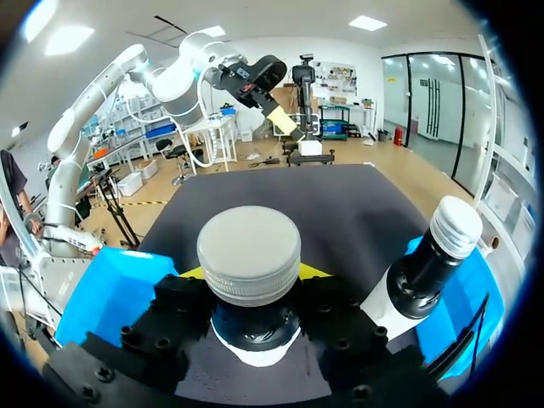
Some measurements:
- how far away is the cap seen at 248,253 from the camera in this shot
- 0.07m
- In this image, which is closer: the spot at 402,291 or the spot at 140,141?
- the spot at 402,291
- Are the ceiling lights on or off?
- The ceiling lights are on.
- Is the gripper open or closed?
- The gripper is closed around a dark bottle.
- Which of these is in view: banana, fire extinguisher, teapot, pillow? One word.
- Extinguisher
